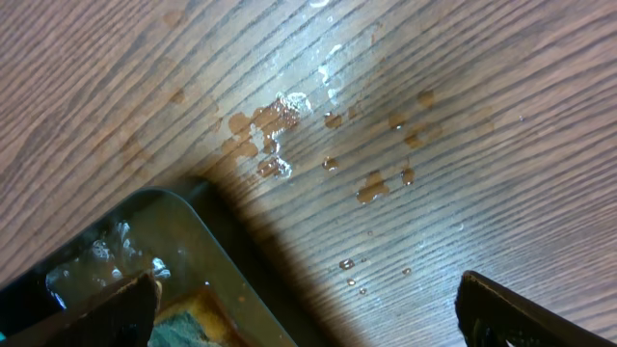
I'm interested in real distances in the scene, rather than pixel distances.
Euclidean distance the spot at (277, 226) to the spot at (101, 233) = 13.0 cm
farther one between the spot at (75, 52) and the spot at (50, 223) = the spot at (50, 223)
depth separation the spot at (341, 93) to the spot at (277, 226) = 3.1 cm
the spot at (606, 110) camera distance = 16.3 cm
